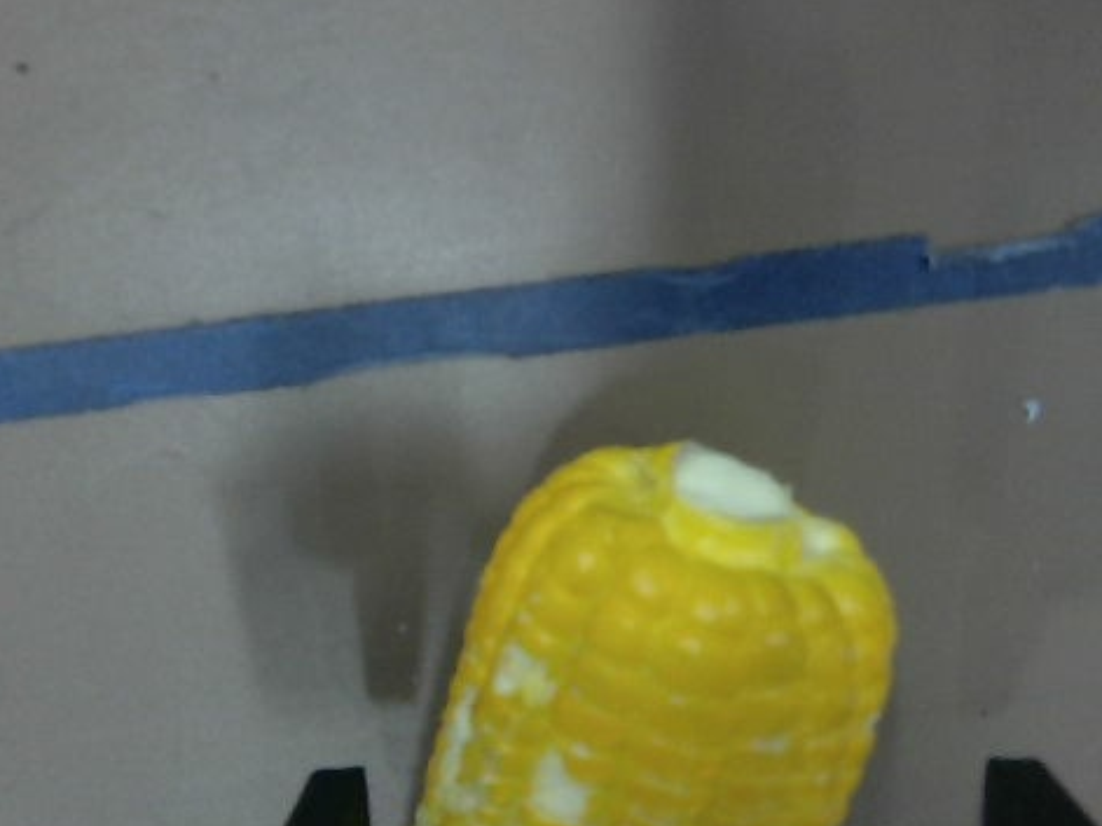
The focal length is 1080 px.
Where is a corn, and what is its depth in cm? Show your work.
Location: (667, 691)
Edge pixels: (452, 681), (851, 791)
Size in the image = √((851 − 452)² + (791 − 681)²) = 414 px
Real size ≈ 5.2 cm
Depth = focal length × real size ÷ size in the image = 1080 × 5.2 ÷ 414 = 13.6 cm
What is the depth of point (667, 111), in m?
0.14
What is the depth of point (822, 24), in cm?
14.0
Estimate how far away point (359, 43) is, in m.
0.14
